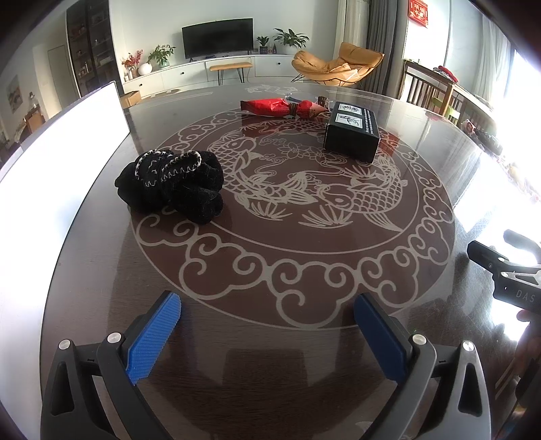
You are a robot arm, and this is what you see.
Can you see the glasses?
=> no
how far away is the red packet from the camera in this shot
Give it in millimeters.
=> 250 millimetres
